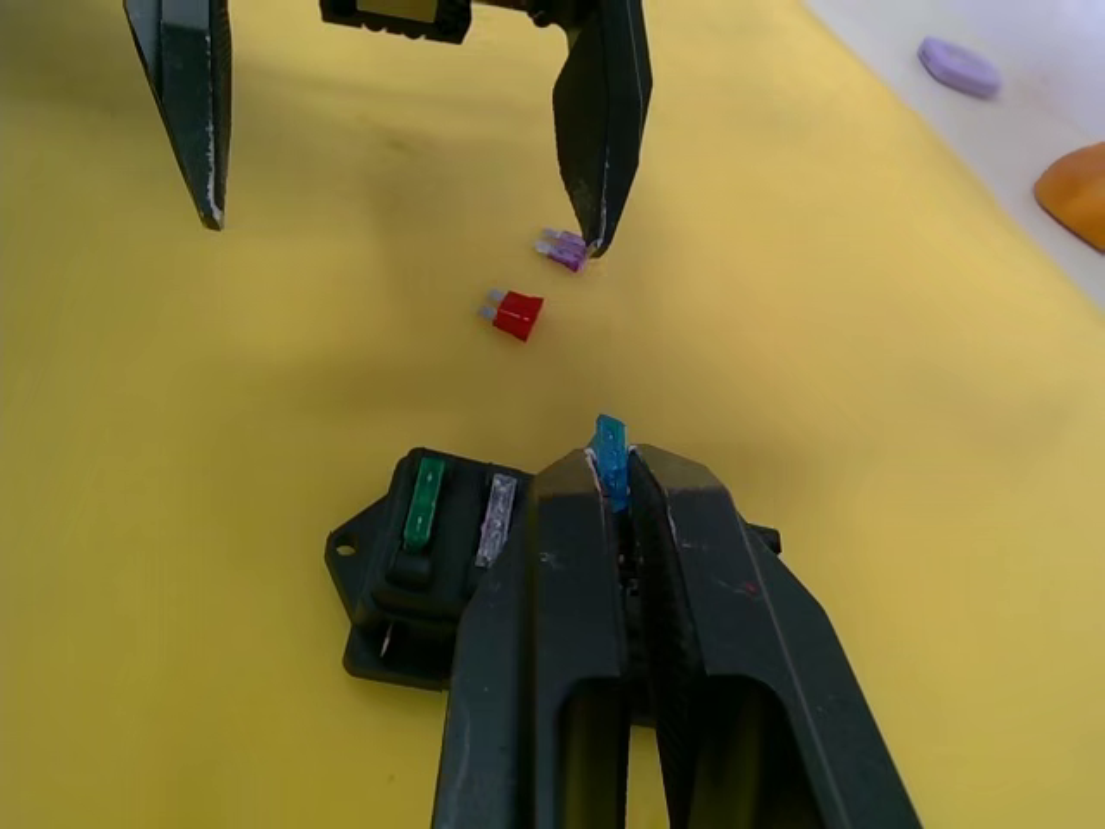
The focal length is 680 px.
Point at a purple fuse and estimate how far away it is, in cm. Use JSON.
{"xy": [563, 247], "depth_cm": 25.7}
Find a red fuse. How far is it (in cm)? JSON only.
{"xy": [513, 313], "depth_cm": 22.2}
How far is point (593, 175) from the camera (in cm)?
15.1
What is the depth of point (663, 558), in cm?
7.1
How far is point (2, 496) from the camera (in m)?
0.147
